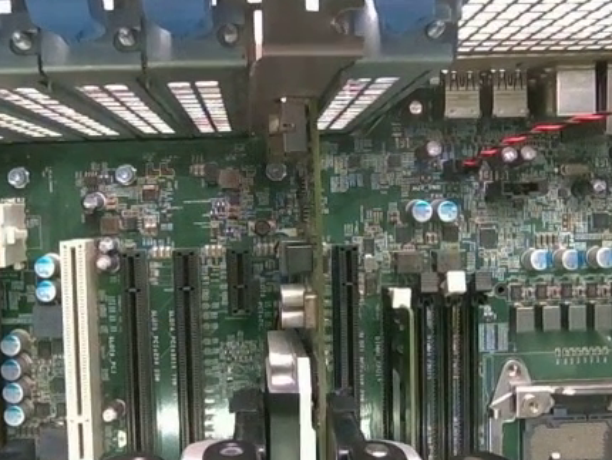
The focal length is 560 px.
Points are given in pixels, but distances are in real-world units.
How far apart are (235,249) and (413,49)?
0.384ft

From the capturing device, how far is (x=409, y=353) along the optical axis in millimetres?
201

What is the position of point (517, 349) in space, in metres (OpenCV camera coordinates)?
(0.084, 0.048, 0.230)

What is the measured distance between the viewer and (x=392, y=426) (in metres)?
0.224

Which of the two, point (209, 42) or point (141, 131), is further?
point (141, 131)

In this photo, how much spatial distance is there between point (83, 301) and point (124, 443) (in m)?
0.061

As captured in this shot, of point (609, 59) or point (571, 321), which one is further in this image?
point (571, 321)

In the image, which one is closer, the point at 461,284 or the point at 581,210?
the point at 461,284

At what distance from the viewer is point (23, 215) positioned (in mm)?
209

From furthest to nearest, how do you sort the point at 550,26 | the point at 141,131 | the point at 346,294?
the point at 346,294 → the point at 141,131 → the point at 550,26

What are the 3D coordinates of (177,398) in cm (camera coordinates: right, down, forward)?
(-5.1, 6.6, 21.9)

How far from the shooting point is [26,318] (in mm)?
212

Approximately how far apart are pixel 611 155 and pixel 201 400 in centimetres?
19.0

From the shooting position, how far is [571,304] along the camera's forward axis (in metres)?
0.230

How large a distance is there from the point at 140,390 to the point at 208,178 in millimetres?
87

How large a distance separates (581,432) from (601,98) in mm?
131

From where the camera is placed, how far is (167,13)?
0.316 ft

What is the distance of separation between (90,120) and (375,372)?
14.2 centimetres

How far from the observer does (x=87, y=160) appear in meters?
0.213

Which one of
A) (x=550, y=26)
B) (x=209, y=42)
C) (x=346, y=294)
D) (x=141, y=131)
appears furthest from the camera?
(x=346, y=294)

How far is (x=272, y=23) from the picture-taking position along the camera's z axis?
0.107m

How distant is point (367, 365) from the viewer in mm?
225

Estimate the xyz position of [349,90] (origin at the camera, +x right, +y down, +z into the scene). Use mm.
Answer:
(11, -35, 140)
